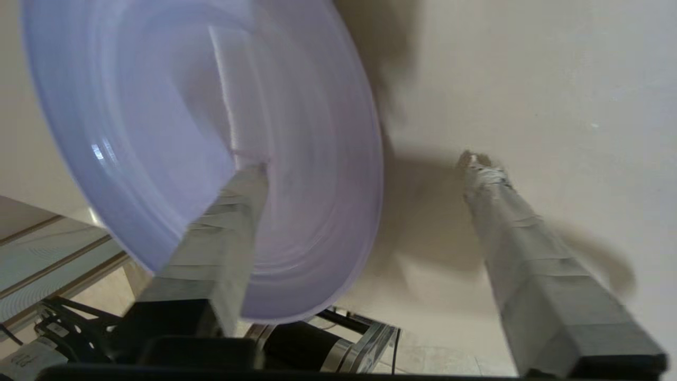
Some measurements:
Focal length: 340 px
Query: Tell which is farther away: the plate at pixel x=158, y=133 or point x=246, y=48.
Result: plate at pixel x=158, y=133
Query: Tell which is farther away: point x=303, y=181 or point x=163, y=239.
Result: point x=163, y=239
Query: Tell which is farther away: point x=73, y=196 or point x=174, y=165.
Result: point x=73, y=196
